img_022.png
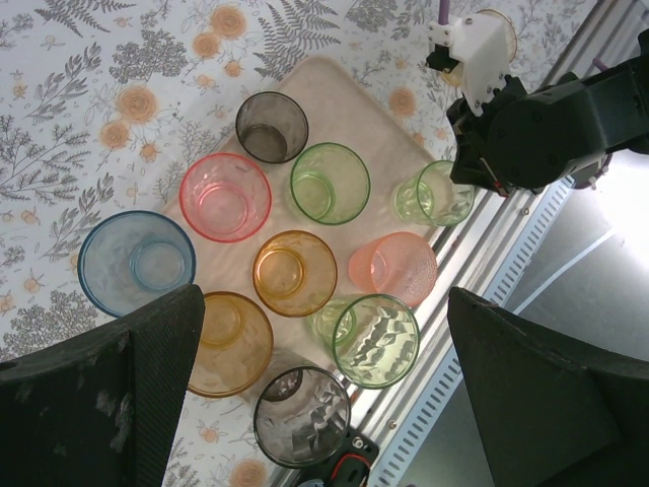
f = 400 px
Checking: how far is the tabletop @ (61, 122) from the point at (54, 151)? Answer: 0.032 metres
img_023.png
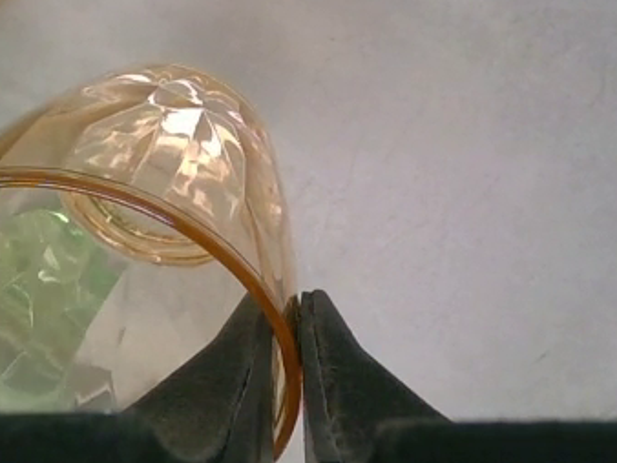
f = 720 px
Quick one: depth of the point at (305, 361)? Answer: 0.101 metres
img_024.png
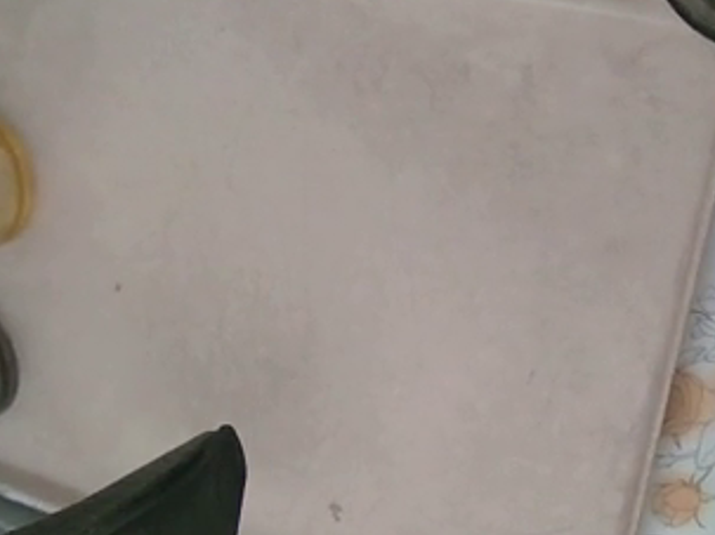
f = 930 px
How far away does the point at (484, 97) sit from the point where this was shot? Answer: 0.344 metres
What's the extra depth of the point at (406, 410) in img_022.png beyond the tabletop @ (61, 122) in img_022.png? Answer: 0.093 metres
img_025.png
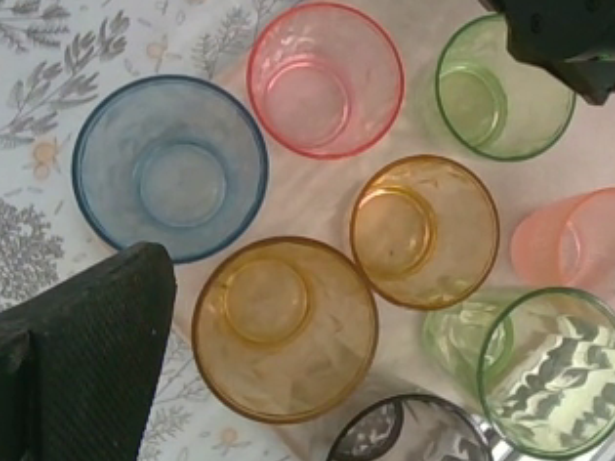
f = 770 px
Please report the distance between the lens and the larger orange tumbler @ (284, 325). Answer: 0.369 metres
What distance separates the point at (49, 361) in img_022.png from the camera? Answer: 0.076 metres
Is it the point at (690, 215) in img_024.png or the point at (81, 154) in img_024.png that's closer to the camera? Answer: the point at (690, 215) in img_024.png
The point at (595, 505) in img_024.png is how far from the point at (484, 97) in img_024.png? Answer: 0.160 metres
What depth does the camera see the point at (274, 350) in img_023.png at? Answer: 0.105 metres
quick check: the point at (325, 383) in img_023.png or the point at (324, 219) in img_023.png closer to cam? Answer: the point at (325, 383) in img_023.png
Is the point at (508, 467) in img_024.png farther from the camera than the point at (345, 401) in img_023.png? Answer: yes
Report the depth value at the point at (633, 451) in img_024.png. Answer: 0.332 metres
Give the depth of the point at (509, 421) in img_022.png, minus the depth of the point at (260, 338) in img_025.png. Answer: -0.264 metres
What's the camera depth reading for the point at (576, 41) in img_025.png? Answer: 0.228 metres
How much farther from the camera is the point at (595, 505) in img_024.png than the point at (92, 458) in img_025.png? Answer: 0.223 metres
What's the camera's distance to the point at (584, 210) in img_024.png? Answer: 0.331 metres
